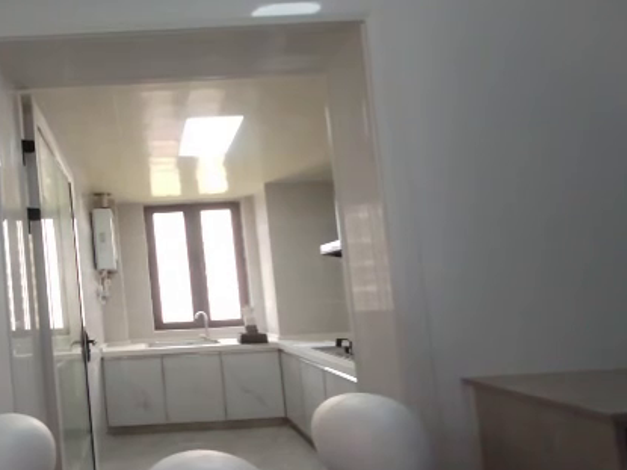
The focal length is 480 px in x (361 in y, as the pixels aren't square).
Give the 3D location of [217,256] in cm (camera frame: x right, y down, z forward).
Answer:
(-89.5, 24.7, 457.5)

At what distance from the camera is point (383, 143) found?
3.849 ft

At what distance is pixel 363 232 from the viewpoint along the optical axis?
49.44 inches

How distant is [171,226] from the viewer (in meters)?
4.437

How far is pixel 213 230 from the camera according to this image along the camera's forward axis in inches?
177.64

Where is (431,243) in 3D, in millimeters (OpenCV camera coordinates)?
(237, 32, 1169)

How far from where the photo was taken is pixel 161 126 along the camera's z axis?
3128 mm

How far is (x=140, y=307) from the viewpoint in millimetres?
4128

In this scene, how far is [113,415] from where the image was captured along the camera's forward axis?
3489 mm

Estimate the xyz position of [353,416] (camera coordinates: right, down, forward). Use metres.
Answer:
(0.063, 0.363, 0.735)

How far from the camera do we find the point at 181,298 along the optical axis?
4.510 m

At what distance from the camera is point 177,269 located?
4.466 metres
